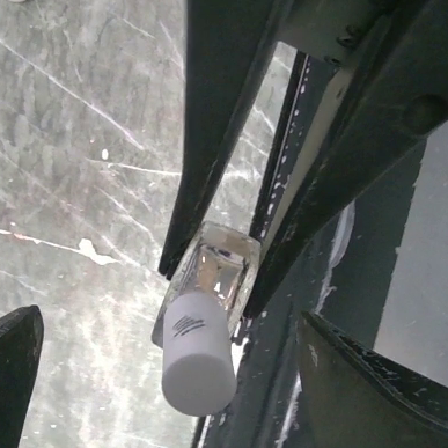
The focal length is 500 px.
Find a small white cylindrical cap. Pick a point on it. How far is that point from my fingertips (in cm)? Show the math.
Where the fingertips would meet: at (169, 321), depth ≈ 14.9 cm
Small white cylindrical cap: at (199, 372), depth ≈ 10.3 cm
Forward = object depth - fingertip depth = 10.3 - 14.9 = -4.6 cm
Right of the fingertips ≈ 0.8 cm
Down from the fingertips ≈ 0.5 cm
Total distance = √(forward² + right² + down²) = √((-4.6)² + 0.8² + 0.5²) = 4.7 cm
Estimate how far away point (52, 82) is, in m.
0.418
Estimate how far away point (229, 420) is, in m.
0.425
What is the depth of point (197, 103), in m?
0.107
